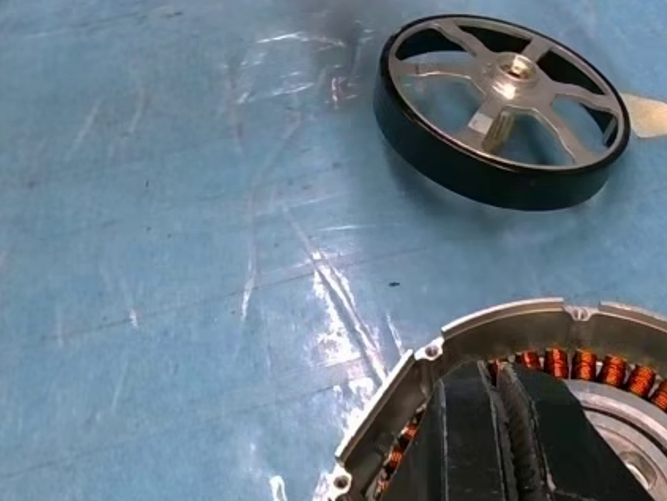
### open gripper how much for the black-rimmed spoked wheel at (541, 130)?
3.2 inches

### Guess how far the black-rimmed spoked wheel at (541, 130) is from the lens.
8.6 inches

